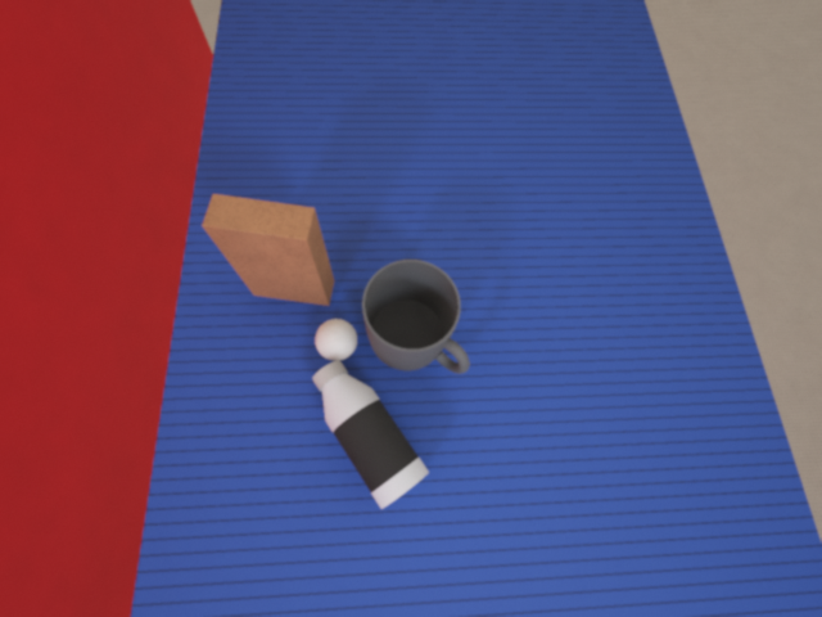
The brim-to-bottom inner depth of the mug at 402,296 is 8 centimetres.
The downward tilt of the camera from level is 69°.
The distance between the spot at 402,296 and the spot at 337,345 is 9 centimetres.
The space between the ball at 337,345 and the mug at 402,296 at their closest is 1 centimetre.
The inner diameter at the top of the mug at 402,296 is 8 centimetres.
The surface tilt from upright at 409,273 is 1°.
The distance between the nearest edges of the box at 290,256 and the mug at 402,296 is 4 centimetres.
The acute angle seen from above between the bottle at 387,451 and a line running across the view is 54°.
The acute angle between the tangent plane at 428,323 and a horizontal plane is 0°.
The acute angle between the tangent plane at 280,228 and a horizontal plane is 1°.
